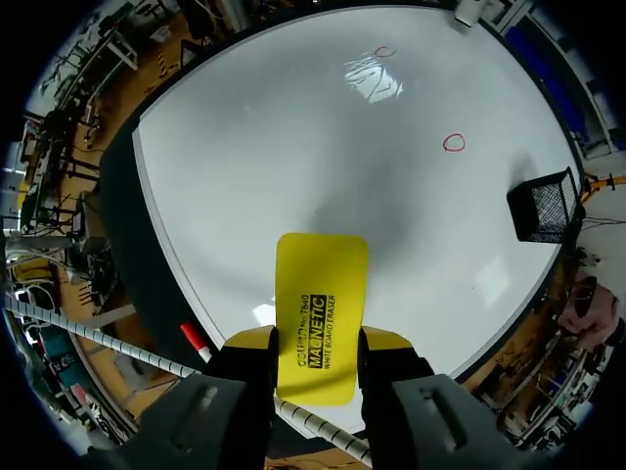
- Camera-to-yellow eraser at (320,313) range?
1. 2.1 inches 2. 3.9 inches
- 2
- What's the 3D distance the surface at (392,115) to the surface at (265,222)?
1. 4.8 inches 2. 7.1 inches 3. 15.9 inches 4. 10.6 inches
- 2
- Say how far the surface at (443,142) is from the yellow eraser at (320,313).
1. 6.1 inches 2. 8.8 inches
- 2
